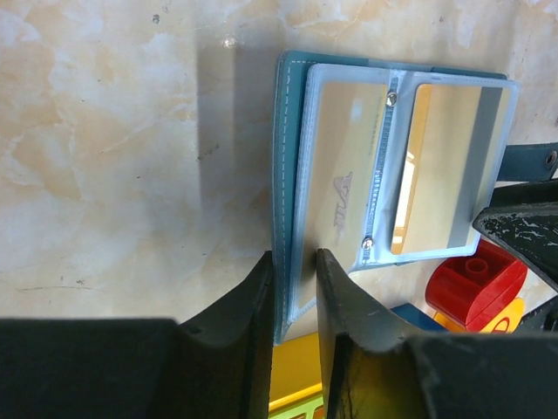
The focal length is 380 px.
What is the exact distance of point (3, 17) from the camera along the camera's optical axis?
3.88 inches

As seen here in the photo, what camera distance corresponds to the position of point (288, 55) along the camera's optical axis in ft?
0.41

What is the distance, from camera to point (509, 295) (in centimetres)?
24.1

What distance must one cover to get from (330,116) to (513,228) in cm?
11.9

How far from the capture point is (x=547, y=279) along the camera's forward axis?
0.588 feet

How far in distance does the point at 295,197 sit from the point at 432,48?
0.347 ft

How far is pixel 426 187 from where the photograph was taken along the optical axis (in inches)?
7.19

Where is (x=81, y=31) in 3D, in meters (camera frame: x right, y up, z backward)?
(-0.055, 0.050, -0.107)

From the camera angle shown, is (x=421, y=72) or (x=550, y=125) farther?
(x=550, y=125)

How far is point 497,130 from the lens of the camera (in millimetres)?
183

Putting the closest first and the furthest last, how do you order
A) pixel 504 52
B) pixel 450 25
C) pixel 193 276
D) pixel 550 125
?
pixel 193 276
pixel 450 25
pixel 504 52
pixel 550 125

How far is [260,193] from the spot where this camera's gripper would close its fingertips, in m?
0.03

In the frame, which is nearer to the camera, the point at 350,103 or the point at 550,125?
the point at 350,103

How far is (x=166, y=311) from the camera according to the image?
0.15 metres

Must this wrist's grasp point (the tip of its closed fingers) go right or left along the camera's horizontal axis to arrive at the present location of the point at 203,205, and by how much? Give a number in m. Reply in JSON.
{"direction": "left", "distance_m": 0.036}

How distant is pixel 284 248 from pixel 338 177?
0.04m

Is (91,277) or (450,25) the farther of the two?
(450,25)

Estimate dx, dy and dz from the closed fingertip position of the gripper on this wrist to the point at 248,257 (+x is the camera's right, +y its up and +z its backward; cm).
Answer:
(-2.1, -0.1, -1.4)

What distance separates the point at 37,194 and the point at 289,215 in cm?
7.9

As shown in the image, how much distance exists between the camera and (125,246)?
0.14 meters

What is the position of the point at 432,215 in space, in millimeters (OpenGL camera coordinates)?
(80, -3, -191)

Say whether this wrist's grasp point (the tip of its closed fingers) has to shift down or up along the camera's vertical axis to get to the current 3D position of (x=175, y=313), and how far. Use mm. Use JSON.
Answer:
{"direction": "down", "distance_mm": 23}

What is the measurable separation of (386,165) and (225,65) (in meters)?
0.08

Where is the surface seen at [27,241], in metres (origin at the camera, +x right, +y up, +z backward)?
(-0.077, -0.010, -0.119)

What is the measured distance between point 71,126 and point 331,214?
9.5 cm

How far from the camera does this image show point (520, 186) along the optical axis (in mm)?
204

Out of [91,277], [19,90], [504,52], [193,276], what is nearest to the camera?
[19,90]
